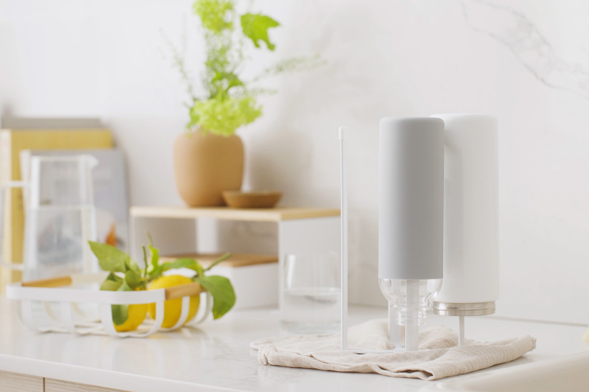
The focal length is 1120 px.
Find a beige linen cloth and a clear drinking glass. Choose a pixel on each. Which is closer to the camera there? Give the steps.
Beige linen cloth: at (392, 362), depth ≈ 120.0 cm
Clear drinking glass: at (311, 294), depth ≈ 143.4 cm
Comparison: 120.0 < 143.4
Closer: beige linen cloth
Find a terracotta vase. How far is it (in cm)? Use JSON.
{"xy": [207, 167], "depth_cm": 178.2}
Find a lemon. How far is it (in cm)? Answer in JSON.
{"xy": [174, 303], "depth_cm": 142.6}
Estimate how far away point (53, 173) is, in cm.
175.3
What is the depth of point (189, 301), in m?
1.44
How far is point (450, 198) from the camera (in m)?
1.22
